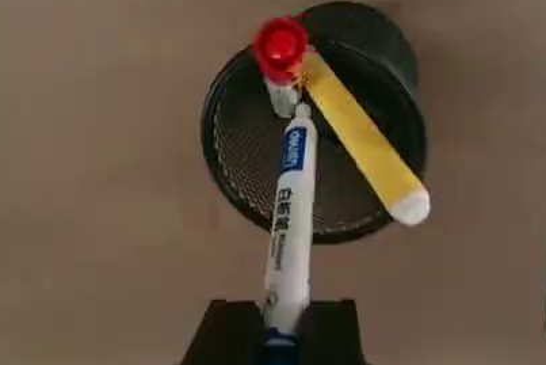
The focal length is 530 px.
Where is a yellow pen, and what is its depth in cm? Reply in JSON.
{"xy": [361, 145], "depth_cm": 20.1}
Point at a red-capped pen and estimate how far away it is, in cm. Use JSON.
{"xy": [281, 52], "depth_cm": 17.3}
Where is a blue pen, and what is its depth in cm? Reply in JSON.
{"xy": [286, 219], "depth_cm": 16.9}
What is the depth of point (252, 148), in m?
0.228
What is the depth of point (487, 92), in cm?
27.8
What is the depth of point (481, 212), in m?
0.309
